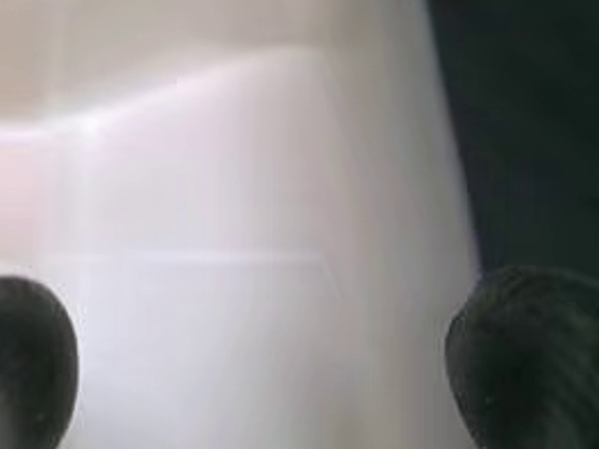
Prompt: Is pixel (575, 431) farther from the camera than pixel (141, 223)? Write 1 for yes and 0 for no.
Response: 0

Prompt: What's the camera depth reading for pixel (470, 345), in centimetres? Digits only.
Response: 9.7

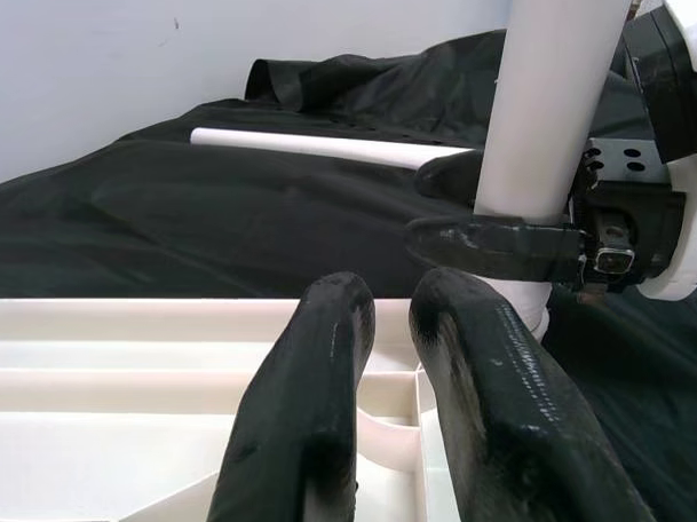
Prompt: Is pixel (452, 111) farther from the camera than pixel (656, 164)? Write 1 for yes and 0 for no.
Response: 1

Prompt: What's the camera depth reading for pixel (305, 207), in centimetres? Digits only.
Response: 41.6

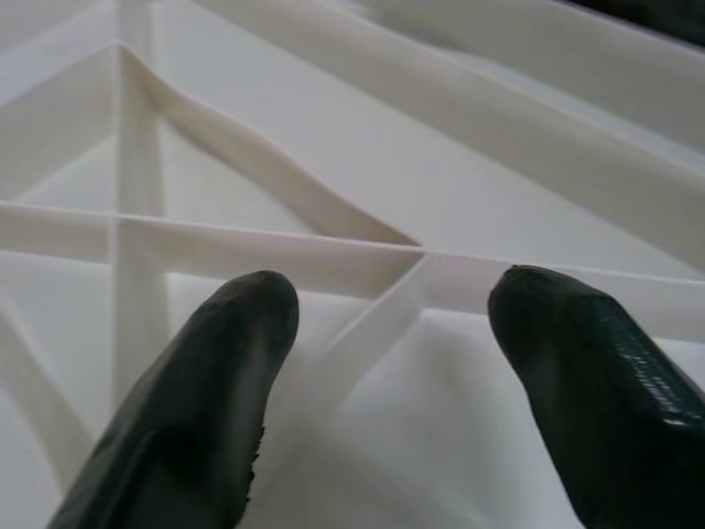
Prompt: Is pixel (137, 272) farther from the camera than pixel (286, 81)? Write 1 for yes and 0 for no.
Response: 0

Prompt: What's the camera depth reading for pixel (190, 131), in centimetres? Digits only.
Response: 16.9

